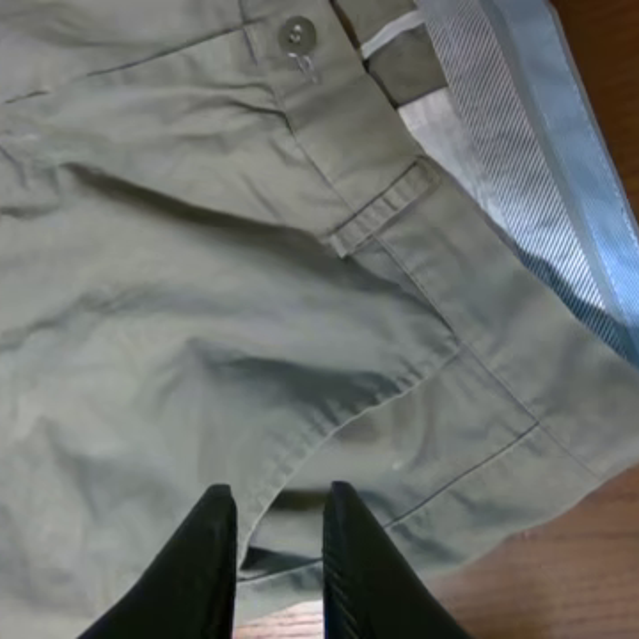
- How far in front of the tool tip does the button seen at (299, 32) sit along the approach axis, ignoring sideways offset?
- 7.2 in
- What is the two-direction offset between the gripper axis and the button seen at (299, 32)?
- right: 0.2 in; up: 3.1 in
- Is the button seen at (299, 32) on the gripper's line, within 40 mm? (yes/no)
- no
